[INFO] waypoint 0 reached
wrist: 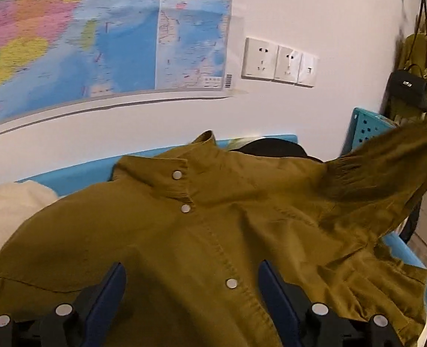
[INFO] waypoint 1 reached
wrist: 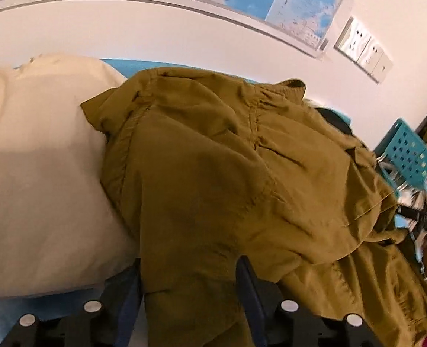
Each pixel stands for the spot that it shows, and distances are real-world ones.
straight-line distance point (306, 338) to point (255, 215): 0.08 meters.
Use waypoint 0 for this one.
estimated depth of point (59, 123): 0.31 meters.
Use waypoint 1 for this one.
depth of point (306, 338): 0.05 meters.
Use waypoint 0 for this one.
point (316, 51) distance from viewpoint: 0.50 meters.
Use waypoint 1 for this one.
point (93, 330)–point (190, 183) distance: 0.09 meters.
